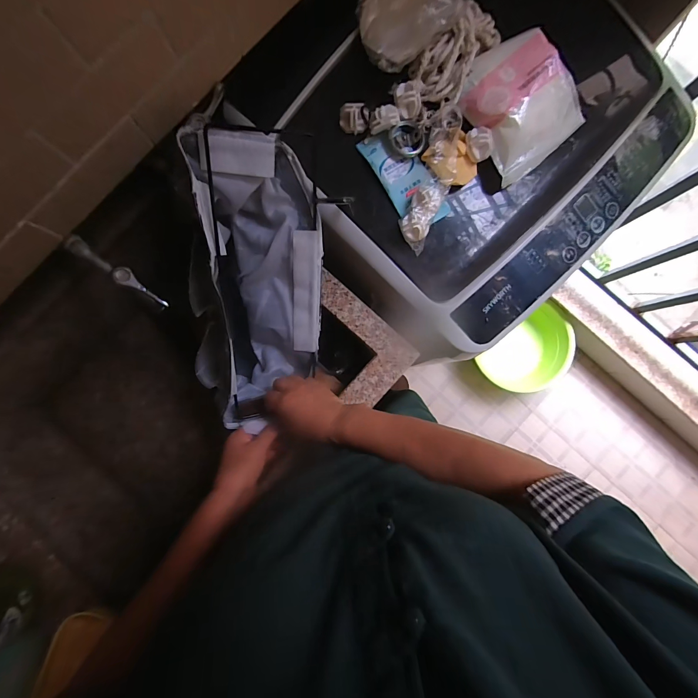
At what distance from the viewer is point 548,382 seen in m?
1.27

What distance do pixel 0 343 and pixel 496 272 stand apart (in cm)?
72.2

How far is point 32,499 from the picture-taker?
0.53 meters

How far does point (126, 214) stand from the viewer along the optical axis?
0.50m

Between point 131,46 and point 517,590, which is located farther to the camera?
point 131,46

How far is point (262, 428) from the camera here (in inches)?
18.62

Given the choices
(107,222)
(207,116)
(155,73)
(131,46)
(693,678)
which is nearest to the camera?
(693,678)

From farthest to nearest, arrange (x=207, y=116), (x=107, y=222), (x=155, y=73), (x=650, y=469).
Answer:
(x=650, y=469) → (x=107, y=222) → (x=207, y=116) → (x=155, y=73)

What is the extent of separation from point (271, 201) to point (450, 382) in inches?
39.67

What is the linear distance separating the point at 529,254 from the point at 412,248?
0.544 feet

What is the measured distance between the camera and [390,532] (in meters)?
0.21

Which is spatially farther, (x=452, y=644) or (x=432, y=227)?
(x=432, y=227)

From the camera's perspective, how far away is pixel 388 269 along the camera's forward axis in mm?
444

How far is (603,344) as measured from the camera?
1.12 m

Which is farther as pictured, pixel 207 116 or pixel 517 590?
pixel 207 116

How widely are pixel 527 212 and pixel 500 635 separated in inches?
17.50

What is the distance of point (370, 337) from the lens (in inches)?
19.08

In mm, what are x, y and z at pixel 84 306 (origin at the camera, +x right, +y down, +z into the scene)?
(-495, -79, 617)

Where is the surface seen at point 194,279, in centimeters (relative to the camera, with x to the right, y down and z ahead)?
(-20.4, -9.2, 43.6)

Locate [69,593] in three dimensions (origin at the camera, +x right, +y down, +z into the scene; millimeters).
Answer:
(-386, 337, 455)

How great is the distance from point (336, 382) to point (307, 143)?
368 millimetres

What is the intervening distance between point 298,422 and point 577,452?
133.1 cm

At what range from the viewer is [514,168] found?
1.342 feet
